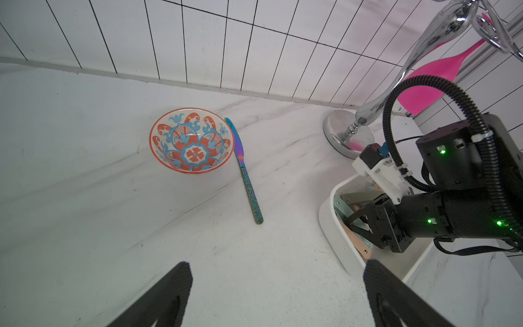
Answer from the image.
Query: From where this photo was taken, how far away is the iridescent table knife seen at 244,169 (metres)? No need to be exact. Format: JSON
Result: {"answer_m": 0.35}
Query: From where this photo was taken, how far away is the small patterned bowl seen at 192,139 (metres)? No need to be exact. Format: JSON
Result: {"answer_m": 0.33}
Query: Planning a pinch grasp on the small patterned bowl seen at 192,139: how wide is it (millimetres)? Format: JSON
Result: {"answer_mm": 125}
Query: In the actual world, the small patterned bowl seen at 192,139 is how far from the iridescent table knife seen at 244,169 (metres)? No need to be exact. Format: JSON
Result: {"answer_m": 0.11}
